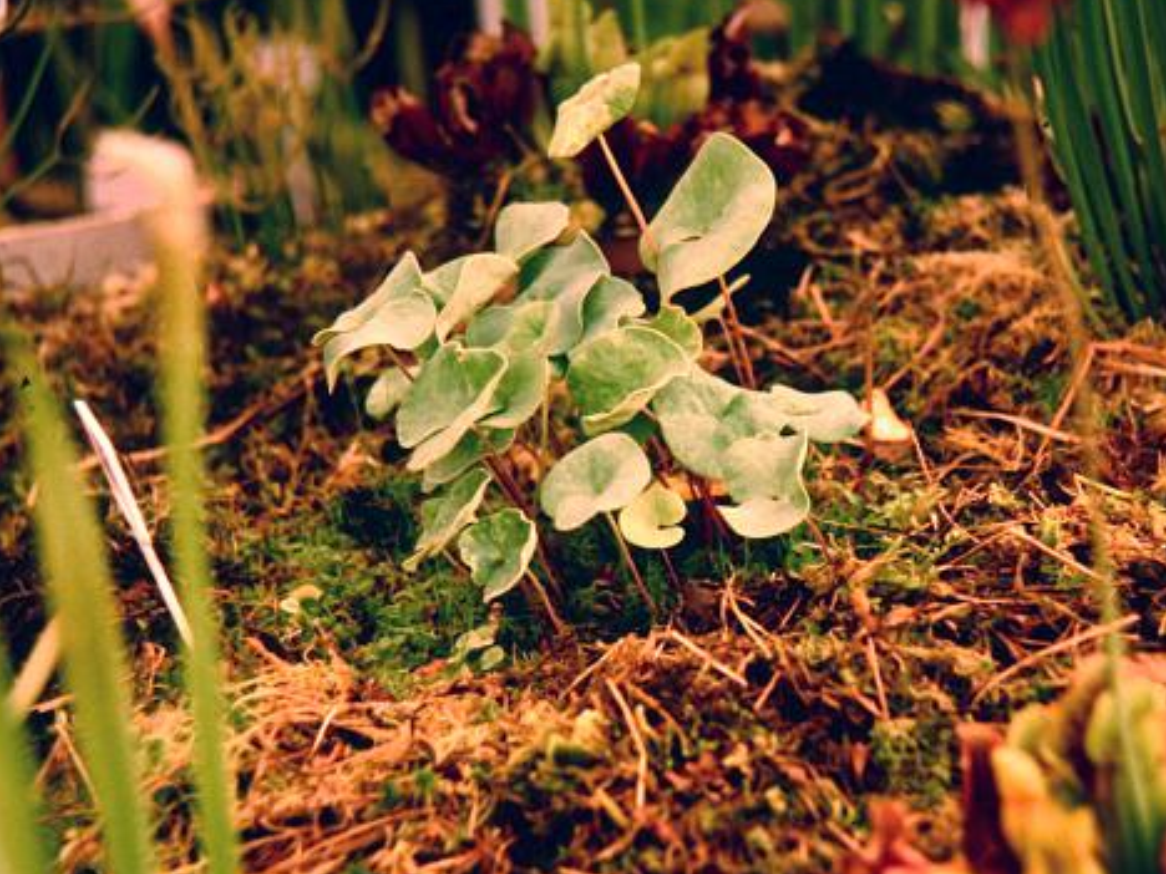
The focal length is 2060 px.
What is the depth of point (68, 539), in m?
0.446
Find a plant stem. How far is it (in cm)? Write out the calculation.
Pixel: (1075, 337)
Edges: (1015, 48), (1119, 651)
Size in the image = sqrt((1119 - 1015)^2 + (651 - 48)^2) = 612 px
Physical size ≈ 15.6 cm
Distance from the camera = focal length * physical size / size in the image = 2060 * 15.6 / 612 = 52.5 cm
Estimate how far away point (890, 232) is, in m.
0.862
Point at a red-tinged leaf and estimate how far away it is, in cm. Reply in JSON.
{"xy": [985, 810], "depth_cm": 51.2}
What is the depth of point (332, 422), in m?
0.821
